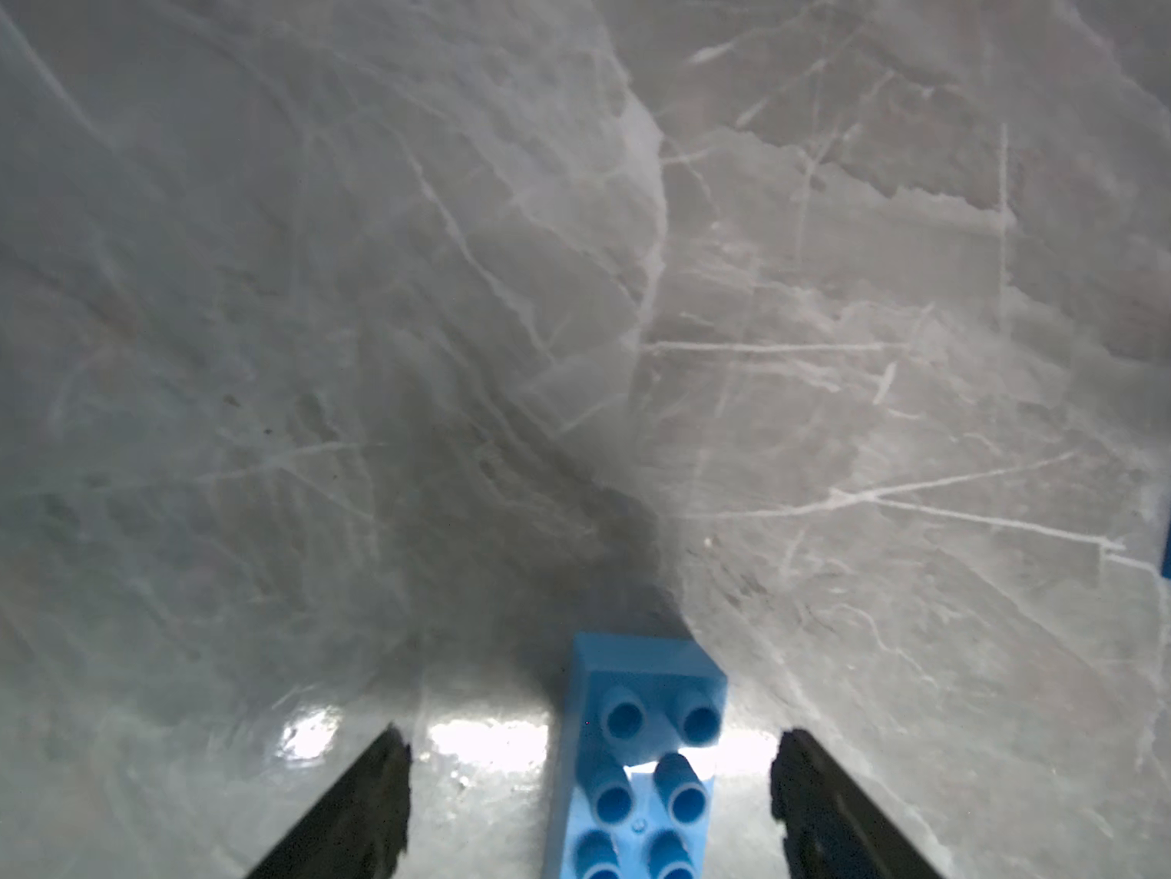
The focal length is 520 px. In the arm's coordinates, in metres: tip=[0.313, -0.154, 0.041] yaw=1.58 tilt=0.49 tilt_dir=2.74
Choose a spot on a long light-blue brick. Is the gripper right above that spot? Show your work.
Long light-blue brick: at (634, 799)
Going straight down, the gripper lands at: (593, 727)
Error right in the image ≈ 0.008 m
Error up in the image ≈ -0.013 m
Image right, in the arm's axes = (cos(yaw), sin(yaw)) = (cos(1.58), sin(1.58)) = (-0.009, 1.000)
Image up, in the arm's axes = (-sin(yaw), cos(yaw)) = (-1.000, -0.009)
Move = error right · image right + error up · image up = 0.008 · (-0.009, 1.000) + (-0.013) · (-1.000, -0.009) = (0.013, 0.008) m
New position = tip + move = (0.313, -0.154) + (0.013, 0.008) = (0.326, -0.146) m
Distance to move = √(0.013² + 0.008²) = 0.015 m
Lined up (within 0.02 m)? 0.015 < 0.02, so yes
